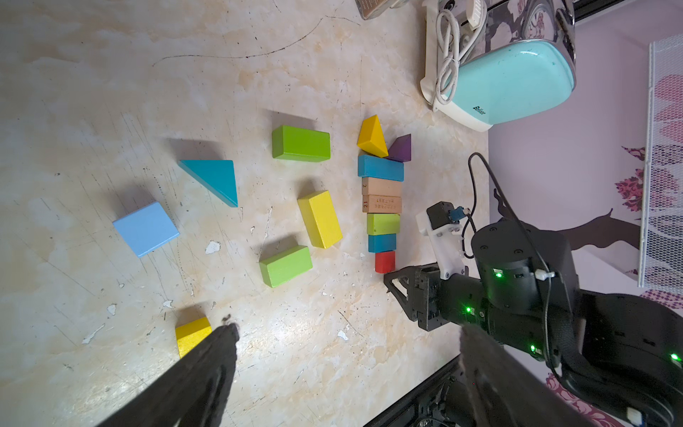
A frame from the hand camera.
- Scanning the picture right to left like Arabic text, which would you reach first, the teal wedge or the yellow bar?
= the yellow bar
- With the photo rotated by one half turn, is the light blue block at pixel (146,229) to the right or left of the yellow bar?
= right
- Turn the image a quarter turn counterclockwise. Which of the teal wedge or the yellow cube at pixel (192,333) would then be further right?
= the yellow cube
